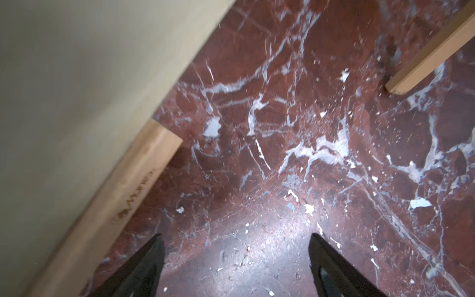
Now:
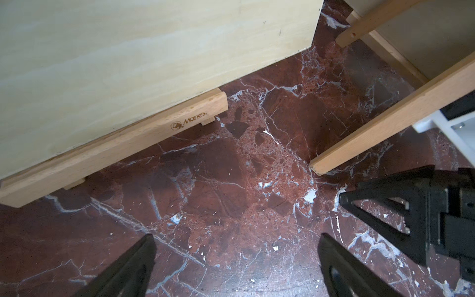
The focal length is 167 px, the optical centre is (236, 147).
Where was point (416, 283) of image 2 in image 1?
[374, 178]
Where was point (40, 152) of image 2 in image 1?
out of view
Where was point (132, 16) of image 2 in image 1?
out of view
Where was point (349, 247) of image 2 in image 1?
[280, 171]
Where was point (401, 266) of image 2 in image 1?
[353, 166]
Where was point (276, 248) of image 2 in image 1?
[180, 209]
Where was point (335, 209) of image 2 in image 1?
[251, 132]
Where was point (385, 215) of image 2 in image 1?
[323, 114]
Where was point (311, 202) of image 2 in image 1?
[215, 135]
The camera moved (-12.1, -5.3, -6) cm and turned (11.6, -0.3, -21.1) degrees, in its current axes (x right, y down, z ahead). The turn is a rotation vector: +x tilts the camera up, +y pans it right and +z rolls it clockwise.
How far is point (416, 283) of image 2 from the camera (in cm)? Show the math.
In image 1: (374, 178)
Lens distortion: small, but non-square pixels can throw off triangulation
Depth by eye ≈ 22.6 cm
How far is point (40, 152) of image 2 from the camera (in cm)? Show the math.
In image 1: out of view, so can't triangulate
Depth by eye ≈ 13.3 cm
